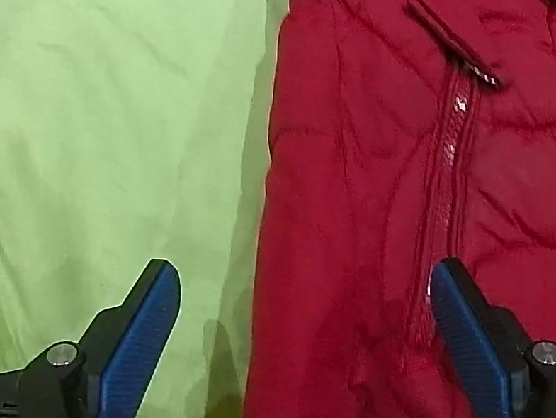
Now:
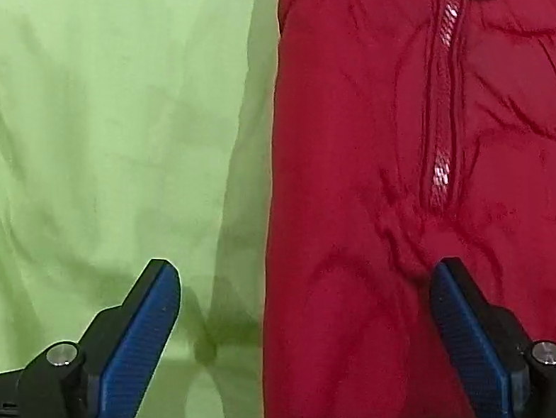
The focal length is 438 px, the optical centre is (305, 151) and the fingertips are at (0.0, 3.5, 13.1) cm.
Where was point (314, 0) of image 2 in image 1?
[299, 136]
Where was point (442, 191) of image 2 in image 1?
[430, 328]
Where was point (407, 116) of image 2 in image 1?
[397, 254]
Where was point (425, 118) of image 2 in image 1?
[418, 250]
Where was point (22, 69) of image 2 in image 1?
[19, 196]
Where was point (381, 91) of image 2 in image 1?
[371, 231]
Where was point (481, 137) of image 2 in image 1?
[479, 262]
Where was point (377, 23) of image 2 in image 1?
[371, 147]
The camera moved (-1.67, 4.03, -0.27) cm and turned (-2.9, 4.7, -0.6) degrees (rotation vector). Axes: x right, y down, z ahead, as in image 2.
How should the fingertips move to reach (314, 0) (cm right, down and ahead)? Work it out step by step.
Same point in image 1: (299, 136)
Lens distortion: small
With the camera's turn undone = (299, 136) rotated by (2.9, -4.7, 0.6) degrees = (263, 113)
Parallax in y = 113 - 0 = 113 px
Pixels from centre = 113 - 151 = -38 px
Depth = (focal length * move down - pixels from centre * move ahead) / parallax = (438 * 4.03 - (-38) * (-0.27)) / 113 = (1765.14 - 10.26) / 113 = 1754.88 / 113 = 15.5 cm
Right of the camera: about 0.3 cm
Down from the camera: about -5.6 cm
From the fingertips = (right, down, depth) - fingertips = (0.3, -5.6, 15.5) - (0.0, 3.5, 13.1) = (0.3, -9.1, 2.4) cm
Between the fingers? no
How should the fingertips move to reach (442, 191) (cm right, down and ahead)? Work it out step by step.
Same point in image 1: (430, 328)
Lens distortion: too large to triangulate
Depth: about 14.4 cm
Right of the camera: about 4.7 cm
Down from the camera: about 1.4 cm
From the fingertips = (right, down, depth) - fingertips = (4.7, 1.4, 14.4) - (0.0, 3.5, 13.1) = (4.7, -2.1, 1.3) cm
Between the fingers? no
